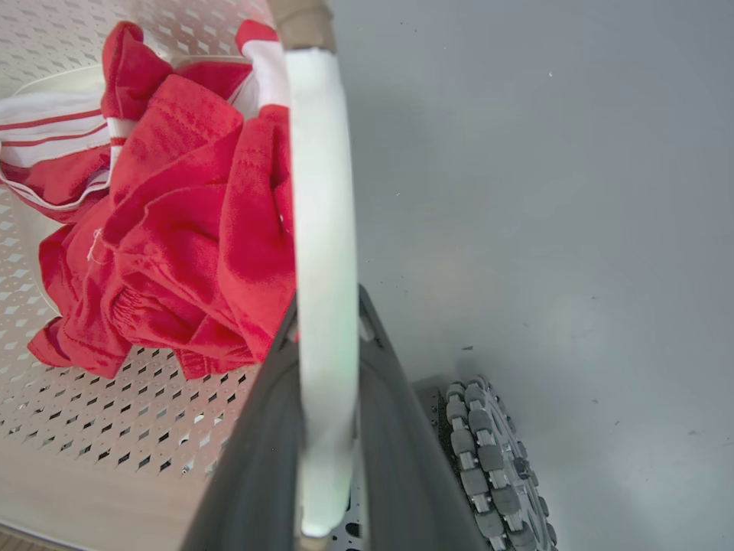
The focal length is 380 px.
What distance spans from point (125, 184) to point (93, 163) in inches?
3.87

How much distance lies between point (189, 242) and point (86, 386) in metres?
0.166

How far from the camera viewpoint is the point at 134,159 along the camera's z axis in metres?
0.162

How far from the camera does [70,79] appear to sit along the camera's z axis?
0.224 meters

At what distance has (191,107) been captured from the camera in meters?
0.163

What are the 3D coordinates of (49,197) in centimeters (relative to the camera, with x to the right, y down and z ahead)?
(-22.2, -5.4, 23.5)

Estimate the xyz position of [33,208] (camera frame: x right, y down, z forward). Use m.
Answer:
(-0.261, -0.053, 0.262)

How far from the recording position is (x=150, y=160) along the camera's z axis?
164 mm

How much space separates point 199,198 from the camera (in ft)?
0.514

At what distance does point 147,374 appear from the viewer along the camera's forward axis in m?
0.248

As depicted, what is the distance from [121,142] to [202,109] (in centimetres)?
5.2

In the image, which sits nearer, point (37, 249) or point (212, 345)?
point (212, 345)

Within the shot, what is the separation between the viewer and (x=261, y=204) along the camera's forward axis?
146mm

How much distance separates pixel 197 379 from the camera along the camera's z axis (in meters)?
0.240

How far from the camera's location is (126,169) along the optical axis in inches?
6.33

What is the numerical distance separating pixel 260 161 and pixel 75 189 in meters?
0.177

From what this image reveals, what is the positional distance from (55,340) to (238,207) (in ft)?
0.699

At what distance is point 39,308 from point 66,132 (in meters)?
0.144

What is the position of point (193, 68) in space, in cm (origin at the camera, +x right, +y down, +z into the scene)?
(-9.9, -11.9, 20.3)
